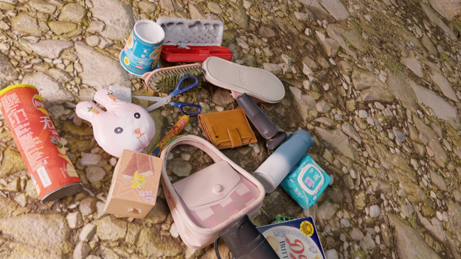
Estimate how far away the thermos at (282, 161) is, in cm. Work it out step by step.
Edge pixels: (310, 134), (261, 184)
Actual span parallel to the image plane ≈ 17.7 cm
Apparent span = √((310 - 261)² + (184 - 134)²) = 70 px
Focal length ≈ 330 px
Distance = focal length · actual span / apparent span = 330 · 17.7 / 70 = 83.4 cm
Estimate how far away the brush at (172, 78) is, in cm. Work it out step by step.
Edge pixels: (145, 83), (203, 74)
Actual span parallel to the image plane ≈ 14.4 cm
Apparent span = √((203 - 145)² + (83 - 74)²) = 59 px
Distance = focal length · actual span / apparent span = 330 · 14.4 / 59 = 80.5 cm
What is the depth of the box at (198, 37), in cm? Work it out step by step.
Edge pixels: (160, 53), (232, 53)
Actual span parallel to the image plane ≈ 18.9 cm
Apparent span = 232 - 160 = 72 px
Distance = focal length · actual span / apparent span = 330 · 18.9 / 72 = 86.6 cm
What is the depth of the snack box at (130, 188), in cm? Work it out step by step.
Edge pixels: (142, 153), (126, 217)
Actual span parallel to the image plane ≈ 12.4 cm
Apparent span = √((142 - 126)² + (217 - 153)²) = 66 px
Distance = focal length · actual span / apparent span = 330 · 12.4 / 66 = 62.0 cm
